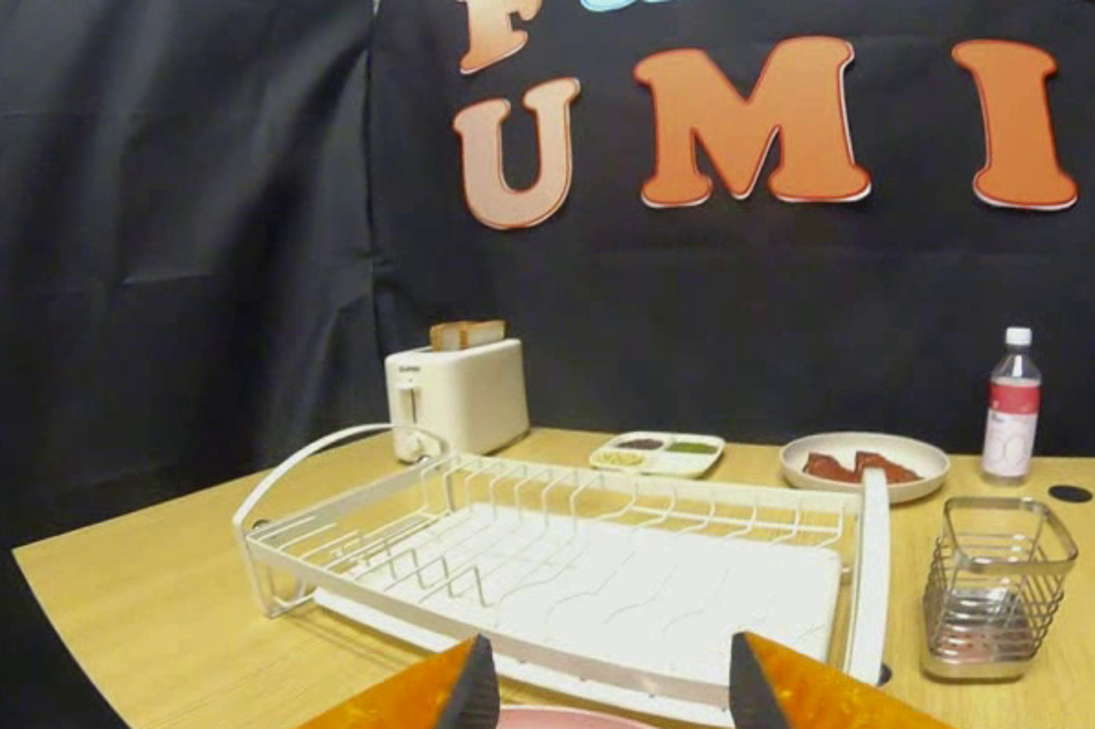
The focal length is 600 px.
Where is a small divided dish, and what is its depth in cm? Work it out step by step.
Pixel: (658, 452)
Edges: (597, 449), (719, 458)
Span in pixels = sqrt((719 - 597)^2 + (458 - 449)^2) = 122 px
Physical span: about 16.4 cm
Depth = focal length * physical span / span in pixels = 600 * 16.4 / 122 = 80.7 cm
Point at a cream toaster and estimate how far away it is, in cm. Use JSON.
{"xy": [456, 393], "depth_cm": 69.9}
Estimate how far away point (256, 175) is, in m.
0.93
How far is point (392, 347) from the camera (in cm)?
116.3
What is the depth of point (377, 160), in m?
1.11
